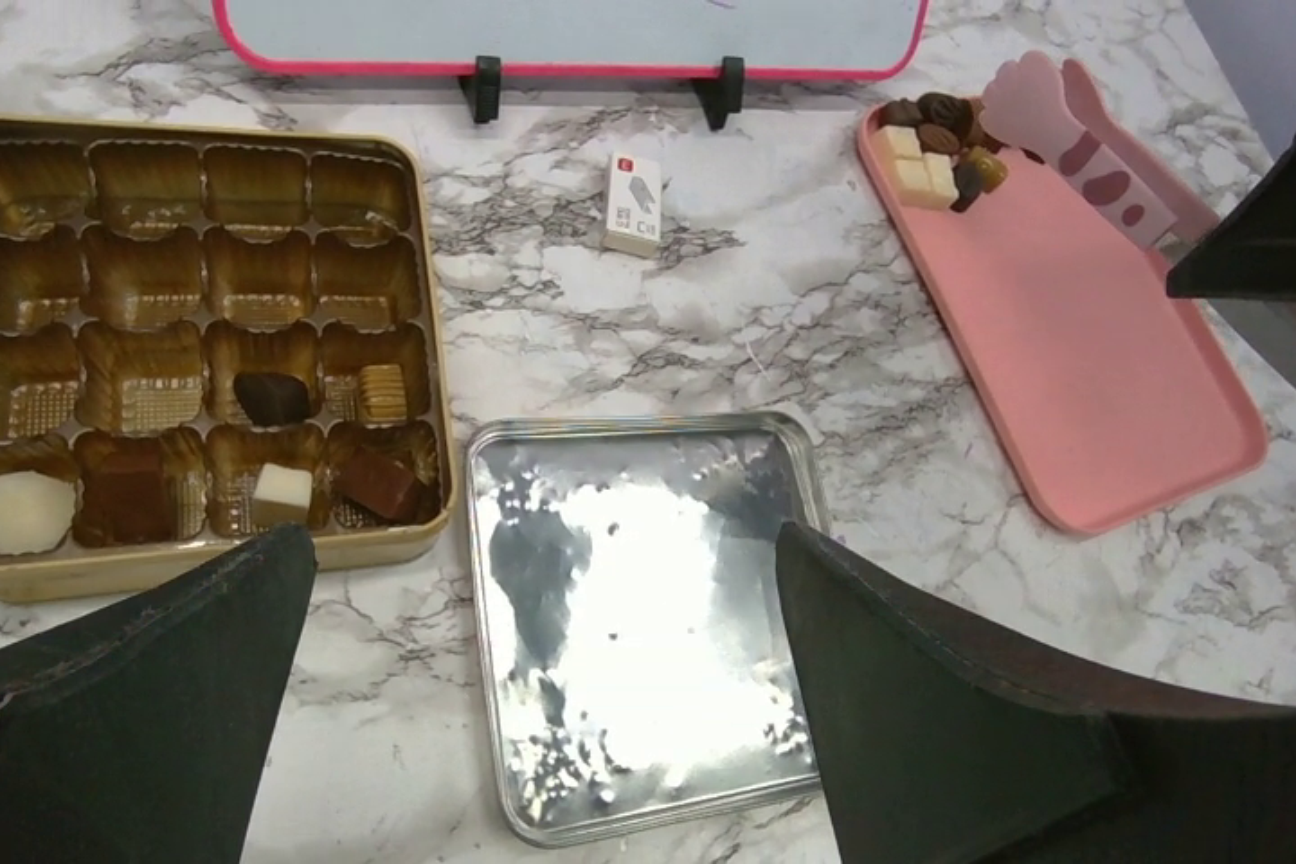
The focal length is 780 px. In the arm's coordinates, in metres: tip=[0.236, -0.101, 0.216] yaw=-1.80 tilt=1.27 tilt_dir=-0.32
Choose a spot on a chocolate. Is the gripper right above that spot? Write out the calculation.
Chocolate: at (378, 485)
Spot straight below the gripper: (427, 661)
Offset right in the picture ≈ -0.027 m
Offset up in the picture ≈ 0.064 m
Picture right, in the arm's axes = (cos(yaw), sin(yaw)) = (cos(-1.80), sin(-1.80)) = (-0.227, -0.974)
Picture up, in the arm's axes = (-sin(yaw), cos(yaw)) = (0.974, -0.227)
Move = offset right · picture right + offset up · picture up = -0.027 · (-0.227, -0.974) + 0.064 · (0.974, -0.227) = (0.068, 0.012) m
Goal = tip + move = (0.236, -0.101) + (0.068, 0.012) = (0.304, -0.089) m
Distance to move = √(0.068² + 0.012²) = 0.069 m
Lined up (within 0.02 m)? 0.069 ≥ 0.02, so no
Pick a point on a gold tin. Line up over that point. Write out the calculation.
Gold tin: at (161, 260)
Spot straight below the gripper: (427, 661)
Offset right in the picture ≈ -0.124 m
Offset up in the picture ≈ 0.152 m
Picture right, in the arm's axes = (cos(yaw), sin(yaw)) = (cos(-1.80), sin(-1.80)) = (-0.227, -0.974)
Picture up, in the arm's axes = (-sin(yaw), cos(yaw)) = (0.974, -0.227)
Move = offset right · picture right + offset up · picture up = -0.124 · (-0.227, -0.974) + 0.152 · (0.974, -0.227) = (0.176, 0.086) m
Goal = tip + move = (0.236, -0.101) + (0.176, 0.086) = (0.412, -0.015) m
Distance to move = √(0.176² + 0.086²) = 0.196 m
Lined up to begin with (within 0.02 m)? 0.196 ≥ 0.02, so no
